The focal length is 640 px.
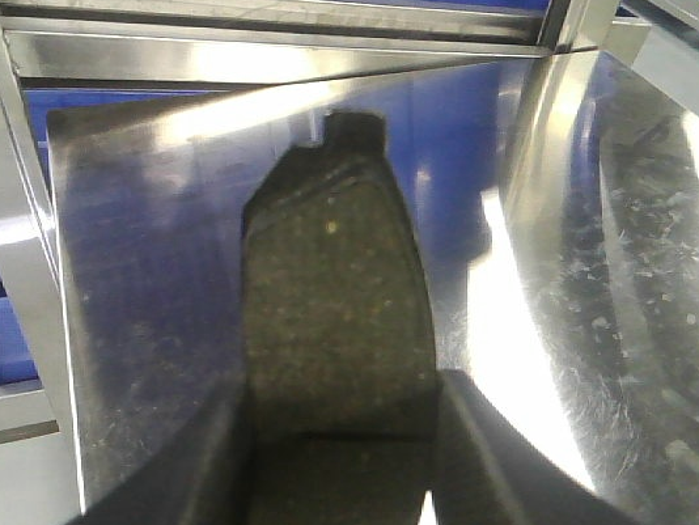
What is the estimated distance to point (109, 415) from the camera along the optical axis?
0.346m

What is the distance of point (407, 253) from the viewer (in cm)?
10.6

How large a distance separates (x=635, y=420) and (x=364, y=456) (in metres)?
0.314

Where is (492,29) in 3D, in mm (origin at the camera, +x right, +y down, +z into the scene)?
(166, -270, 748)

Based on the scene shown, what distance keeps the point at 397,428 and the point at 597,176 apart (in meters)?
0.506

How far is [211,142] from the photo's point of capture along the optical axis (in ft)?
1.780

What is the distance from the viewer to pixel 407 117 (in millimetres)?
607

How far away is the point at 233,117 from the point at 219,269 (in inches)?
7.72

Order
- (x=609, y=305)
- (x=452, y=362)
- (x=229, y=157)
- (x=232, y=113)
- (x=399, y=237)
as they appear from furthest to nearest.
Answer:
(x=232, y=113) → (x=229, y=157) → (x=609, y=305) → (x=452, y=362) → (x=399, y=237)

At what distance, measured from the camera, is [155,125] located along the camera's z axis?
55.5 cm

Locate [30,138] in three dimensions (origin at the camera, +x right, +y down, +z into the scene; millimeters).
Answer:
(-273, -107, 555)

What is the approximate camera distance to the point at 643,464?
0.354m

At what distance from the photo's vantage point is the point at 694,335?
0.430 metres

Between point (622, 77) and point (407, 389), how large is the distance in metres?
0.702

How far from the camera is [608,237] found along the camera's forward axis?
500mm

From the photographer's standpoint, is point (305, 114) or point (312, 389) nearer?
point (312, 389)

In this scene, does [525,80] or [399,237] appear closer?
[399,237]

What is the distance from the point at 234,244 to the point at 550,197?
261 mm

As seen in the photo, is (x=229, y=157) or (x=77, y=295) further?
(x=229, y=157)

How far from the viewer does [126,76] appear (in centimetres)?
56.4

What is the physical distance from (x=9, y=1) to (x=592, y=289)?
50.8 centimetres

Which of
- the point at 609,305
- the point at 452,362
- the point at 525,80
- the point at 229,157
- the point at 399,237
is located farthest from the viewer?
the point at 525,80

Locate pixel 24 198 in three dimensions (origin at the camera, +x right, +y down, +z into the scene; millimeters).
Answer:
(-292, -58, 582)
